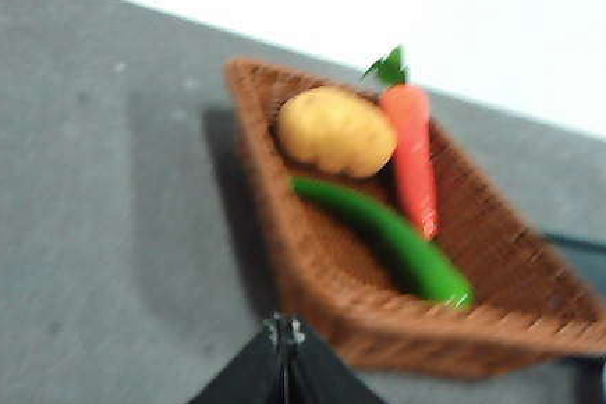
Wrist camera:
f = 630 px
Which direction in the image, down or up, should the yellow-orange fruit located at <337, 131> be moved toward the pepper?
down
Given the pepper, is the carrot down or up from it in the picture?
up
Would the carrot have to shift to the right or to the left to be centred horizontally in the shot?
left
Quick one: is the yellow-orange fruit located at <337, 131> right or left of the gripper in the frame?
right
